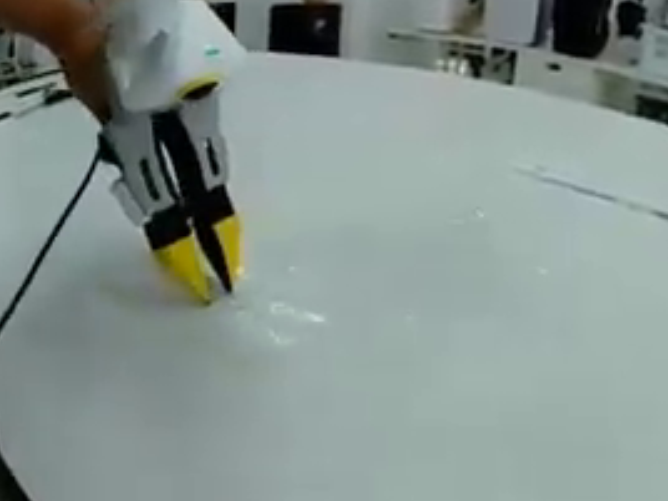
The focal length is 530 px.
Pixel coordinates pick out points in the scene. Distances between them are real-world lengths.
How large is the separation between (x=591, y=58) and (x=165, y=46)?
234.9 cm

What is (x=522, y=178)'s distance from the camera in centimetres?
59.0

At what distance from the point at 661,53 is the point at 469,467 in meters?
2.301

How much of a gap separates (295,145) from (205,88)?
0.392 m

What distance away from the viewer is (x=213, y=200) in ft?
1.153

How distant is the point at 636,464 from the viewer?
0.215 m

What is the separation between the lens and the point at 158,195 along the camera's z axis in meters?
0.323

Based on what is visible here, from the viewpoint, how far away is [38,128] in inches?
32.91

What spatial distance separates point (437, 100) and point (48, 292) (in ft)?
2.608

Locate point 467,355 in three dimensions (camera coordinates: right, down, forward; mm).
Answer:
(78, 62, 301)

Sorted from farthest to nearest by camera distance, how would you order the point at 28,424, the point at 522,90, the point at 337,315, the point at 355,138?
the point at 522,90 > the point at 355,138 > the point at 337,315 > the point at 28,424

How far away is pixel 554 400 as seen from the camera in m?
0.263

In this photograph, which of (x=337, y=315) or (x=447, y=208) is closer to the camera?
(x=337, y=315)

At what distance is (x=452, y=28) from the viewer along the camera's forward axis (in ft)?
8.230

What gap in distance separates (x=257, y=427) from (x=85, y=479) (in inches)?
3.67

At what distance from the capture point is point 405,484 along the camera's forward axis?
219 mm

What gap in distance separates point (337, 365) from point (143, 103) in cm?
18.5

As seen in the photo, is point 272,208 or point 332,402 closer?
point 332,402

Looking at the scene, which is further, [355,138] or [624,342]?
[355,138]

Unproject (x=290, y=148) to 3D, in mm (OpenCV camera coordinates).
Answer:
(-58, -128, 663)

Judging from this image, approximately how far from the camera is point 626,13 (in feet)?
12.374

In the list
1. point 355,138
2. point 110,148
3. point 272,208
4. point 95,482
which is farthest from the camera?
point 355,138

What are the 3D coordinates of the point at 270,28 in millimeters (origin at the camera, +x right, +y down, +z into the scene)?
(-392, -1204, 2715)
